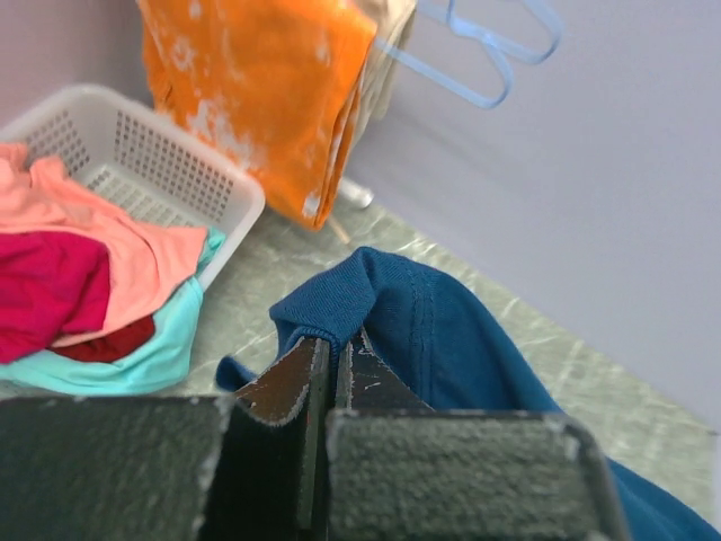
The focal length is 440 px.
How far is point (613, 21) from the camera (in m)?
0.428
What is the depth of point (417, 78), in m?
0.556
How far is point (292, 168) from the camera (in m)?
0.493
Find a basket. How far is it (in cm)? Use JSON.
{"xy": [126, 152], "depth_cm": 56.6}
